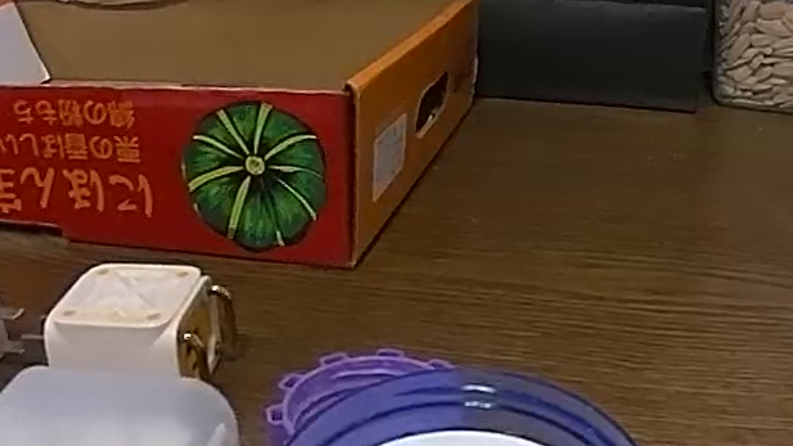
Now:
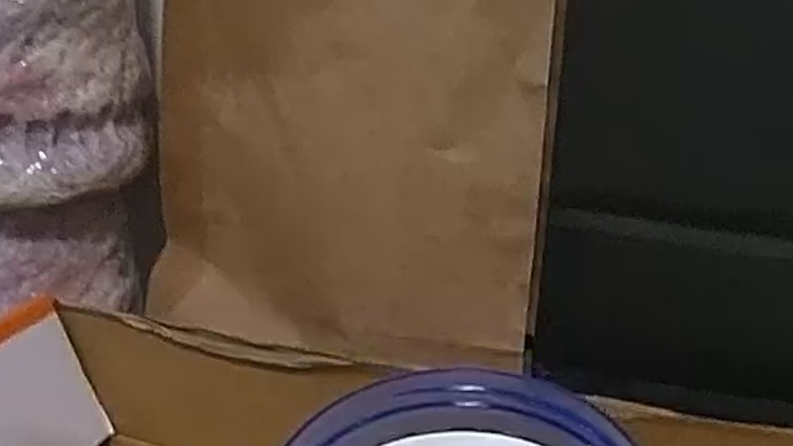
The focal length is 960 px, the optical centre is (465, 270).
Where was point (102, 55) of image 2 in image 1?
out of view
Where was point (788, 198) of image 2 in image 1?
out of view
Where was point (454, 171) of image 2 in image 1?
out of view
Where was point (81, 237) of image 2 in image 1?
out of view
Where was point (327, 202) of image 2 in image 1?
out of view
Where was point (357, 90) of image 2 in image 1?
out of view
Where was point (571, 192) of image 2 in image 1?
out of view
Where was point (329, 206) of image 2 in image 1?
out of view
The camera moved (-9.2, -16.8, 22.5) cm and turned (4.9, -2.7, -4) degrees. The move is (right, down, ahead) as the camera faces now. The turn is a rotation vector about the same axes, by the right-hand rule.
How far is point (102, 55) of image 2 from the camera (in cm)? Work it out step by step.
Match in image 1: out of view, so can't triangulate
Depth by eye ≈ 42.5 cm
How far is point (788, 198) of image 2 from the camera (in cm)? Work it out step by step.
Match in image 1: out of view, so can't triangulate
Depth by eye ≈ 32.6 cm
